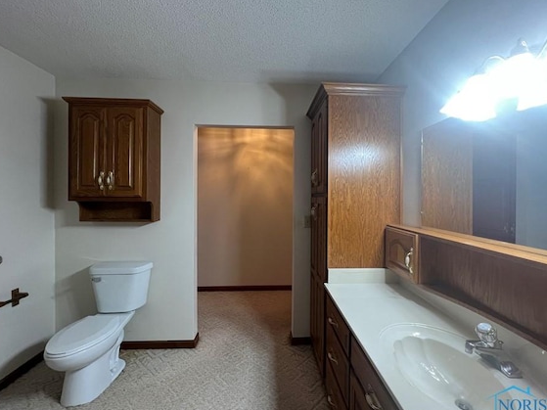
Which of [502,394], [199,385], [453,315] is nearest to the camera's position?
[502,394]

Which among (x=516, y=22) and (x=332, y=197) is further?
(x=332, y=197)

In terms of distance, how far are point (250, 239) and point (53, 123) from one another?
245 centimetres

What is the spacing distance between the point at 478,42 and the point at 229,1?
1.22 meters

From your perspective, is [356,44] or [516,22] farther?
[356,44]

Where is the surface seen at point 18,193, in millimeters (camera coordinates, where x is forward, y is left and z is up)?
(2088, 1917, 94)

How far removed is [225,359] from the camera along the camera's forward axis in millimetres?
2236

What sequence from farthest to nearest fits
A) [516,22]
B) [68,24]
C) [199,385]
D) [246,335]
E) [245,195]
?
[245,195] → [246,335] → [199,385] → [68,24] → [516,22]

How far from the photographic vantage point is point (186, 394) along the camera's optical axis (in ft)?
6.16

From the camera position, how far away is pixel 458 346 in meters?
1.02

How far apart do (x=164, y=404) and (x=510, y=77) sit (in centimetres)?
251

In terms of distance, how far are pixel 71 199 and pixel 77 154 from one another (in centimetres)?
35

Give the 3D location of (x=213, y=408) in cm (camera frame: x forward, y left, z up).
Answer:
(175, 37, -129)

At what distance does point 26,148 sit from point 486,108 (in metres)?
3.00

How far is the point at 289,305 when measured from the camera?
10.9ft

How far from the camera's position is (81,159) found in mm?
2087

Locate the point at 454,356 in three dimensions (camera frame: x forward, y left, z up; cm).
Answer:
(100, -69, -58)

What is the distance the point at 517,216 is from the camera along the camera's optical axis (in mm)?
941

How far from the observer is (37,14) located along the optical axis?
1.55 metres

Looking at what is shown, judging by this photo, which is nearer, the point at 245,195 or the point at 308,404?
the point at 308,404

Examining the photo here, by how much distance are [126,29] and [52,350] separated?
2.00 meters

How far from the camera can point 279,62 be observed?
1990 millimetres

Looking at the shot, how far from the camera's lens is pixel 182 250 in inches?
95.4
